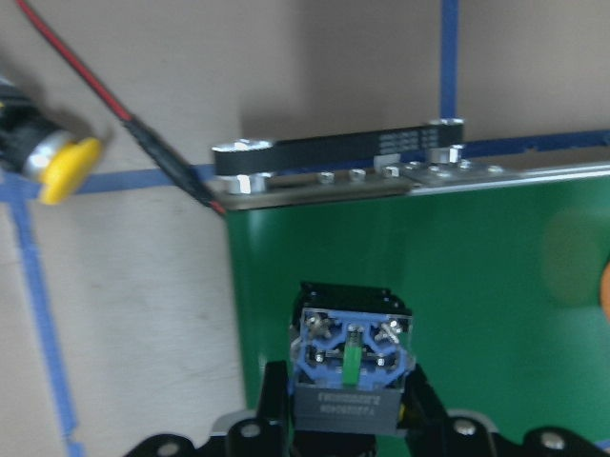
I wonder if the point at (x=506, y=141) is further away from the camera than the point at (x=566, y=274). Return a boolean.
true
What's the distance from my viewpoint to the point at (x=147, y=244)? Give it in millimetres. Just the number.
248
Camera-to-point at (x=436, y=266) range? Give it in millimetres. Just the number.
198
Range to the point at (x=571, y=162)? Give it in millimetres. Just the number.
273
Not the pixel distance, the real one: how far is the point at (x=436, y=266) from the point at (x=507, y=21)? Give it in millimetres. Just the number.
151
